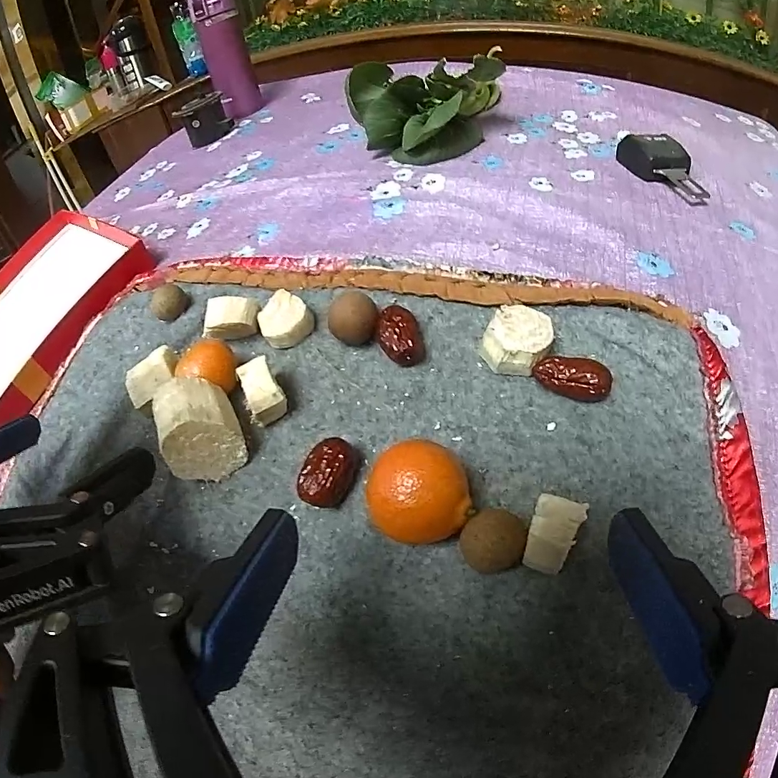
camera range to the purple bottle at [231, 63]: 0.411 m.
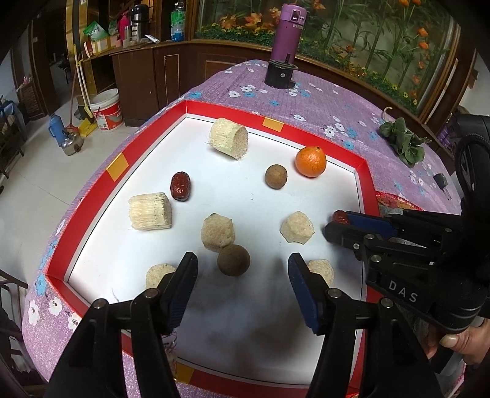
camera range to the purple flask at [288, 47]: 0.333 m.
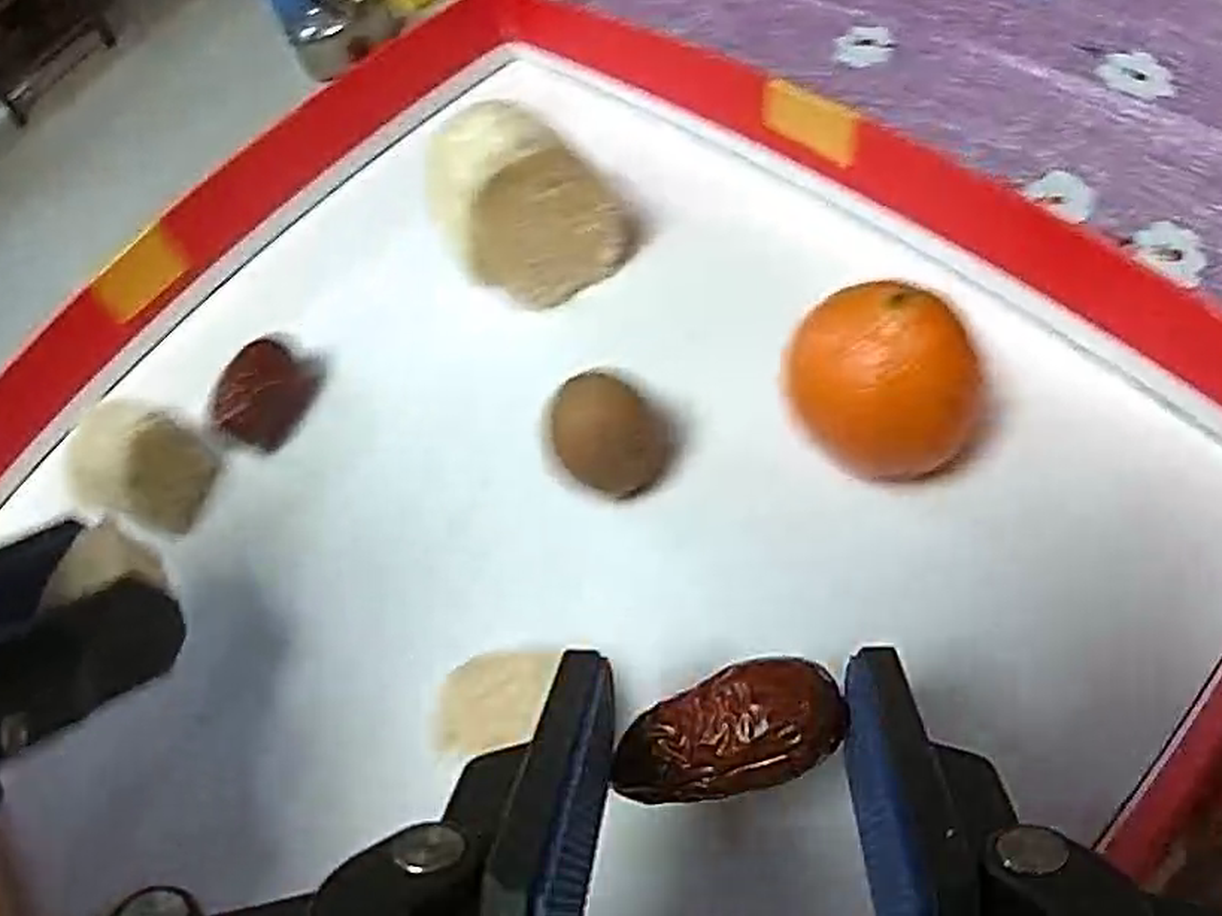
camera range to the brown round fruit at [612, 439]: 0.158 m.
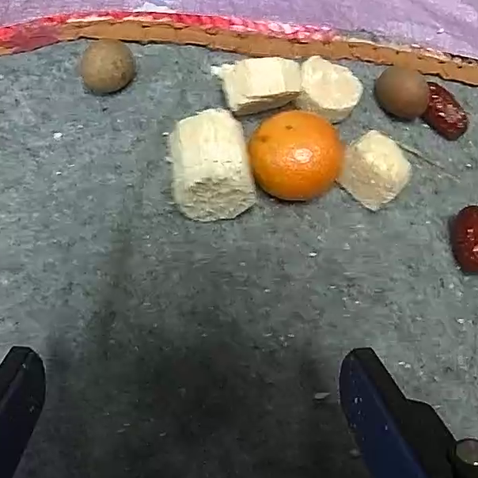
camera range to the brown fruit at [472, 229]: 0.163 m.
